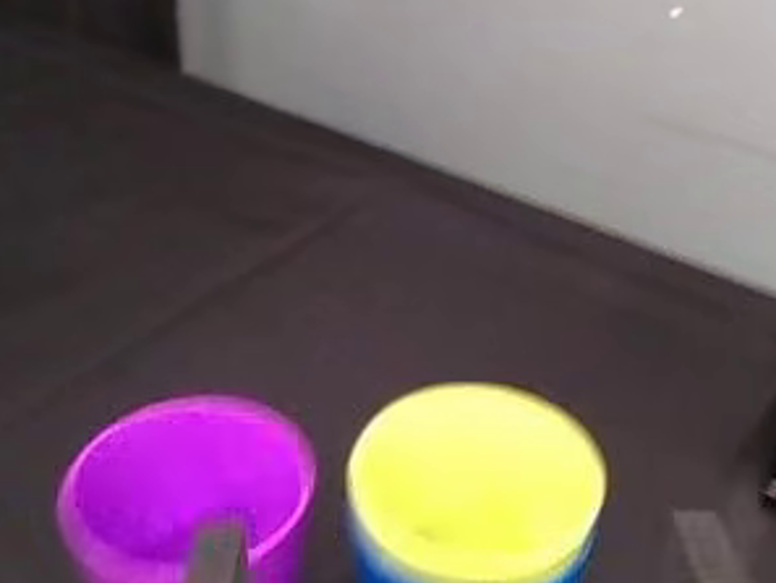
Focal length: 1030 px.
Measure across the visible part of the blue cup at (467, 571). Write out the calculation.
Real span ≈ 5.4 cm
Opposite edges: (361, 571), (581, 571)
Apparent span = 581 − 361 = 220 px
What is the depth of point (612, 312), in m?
0.491
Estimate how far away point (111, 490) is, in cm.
28.4
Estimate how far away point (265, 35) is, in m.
1.039
